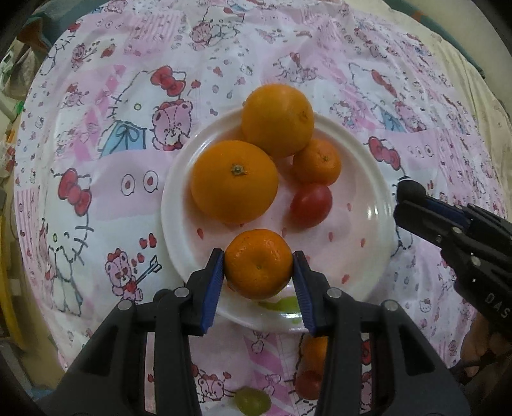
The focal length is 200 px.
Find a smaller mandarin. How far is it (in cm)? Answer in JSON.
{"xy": [316, 162], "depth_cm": 15.5}
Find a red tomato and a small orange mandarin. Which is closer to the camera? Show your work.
Red tomato: at (311, 202), depth ≈ 14.9 cm
Small orange mandarin: at (258, 262), depth ≈ 10.4 cm
Comparison: 10.4 < 14.9
Answer: small orange mandarin
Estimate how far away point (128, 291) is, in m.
0.124
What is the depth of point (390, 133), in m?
0.198
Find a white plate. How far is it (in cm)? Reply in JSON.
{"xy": [377, 192], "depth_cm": 16.4}
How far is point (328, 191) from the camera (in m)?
0.151
